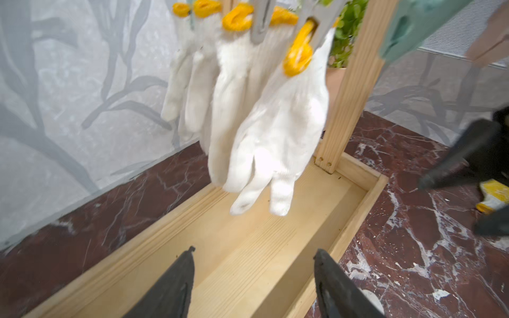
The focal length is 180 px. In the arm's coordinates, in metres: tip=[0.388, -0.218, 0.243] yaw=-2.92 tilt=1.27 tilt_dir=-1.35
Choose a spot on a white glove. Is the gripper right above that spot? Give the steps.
White glove: pixel (280, 130)
Where the gripper would land: (254, 317)
Error right in the image: about 0.024 m
Error up in the image: about 0.094 m
Image right, in the arm's axes = (cos(yaw), sin(yaw)) = (cos(-2.92), sin(-2.92)) = (-0.976, -0.220)
Image up, in the arm's axes = (-sin(yaw), cos(yaw)) = (0.220, -0.976)
Move = error right * image right + error up * image up = 0.024 * (-0.976, -0.220) + 0.094 * (0.220, -0.976) = (-0.003, -0.097) m
New position = tip + move = (0.388, -0.218) + (-0.003, -0.097) = (0.385, -0.315) m
Distance to move = sqrt((-0.003)^2 + (-0.097)^2) = 0.097 m
Lined up (within 0.02 m)? 0.097 >= 0.02, so no
